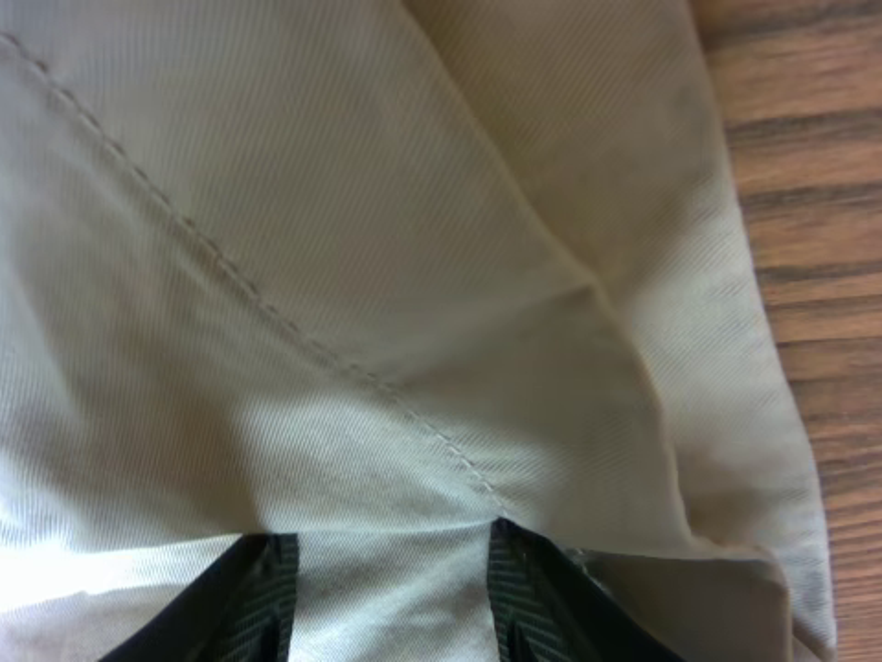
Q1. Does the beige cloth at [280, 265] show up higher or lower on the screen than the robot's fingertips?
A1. higher

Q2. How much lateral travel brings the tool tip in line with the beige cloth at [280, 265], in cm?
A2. 1.2 to the left

